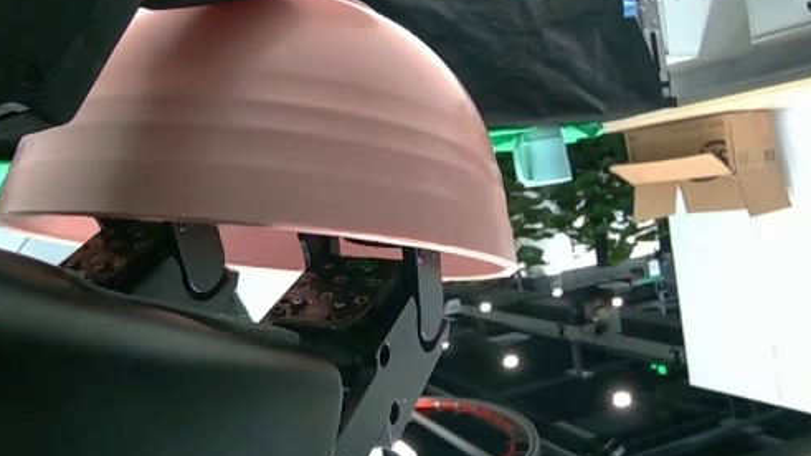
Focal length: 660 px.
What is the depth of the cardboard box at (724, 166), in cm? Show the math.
Real size ~ 41.5 cm
Edge pixels: (632, 183), (778, 157)
Size in the image = sqrt((778 - 632)**2 + (183 - 157)**2) = 148 px
Depth = focal length * real size / size in the image = 660 * 41.5 / 148 = 185.1 cm
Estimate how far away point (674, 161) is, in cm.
184.6
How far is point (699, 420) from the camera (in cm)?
419.6
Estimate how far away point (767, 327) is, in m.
1.984
